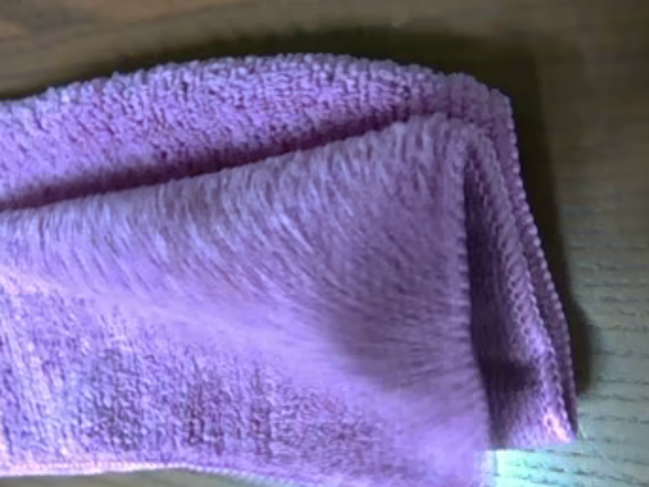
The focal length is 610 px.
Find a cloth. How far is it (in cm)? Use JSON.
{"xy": [187, 267], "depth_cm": 14.4}
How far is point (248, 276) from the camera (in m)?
0.138
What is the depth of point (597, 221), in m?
0.129
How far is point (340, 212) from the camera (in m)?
0.126
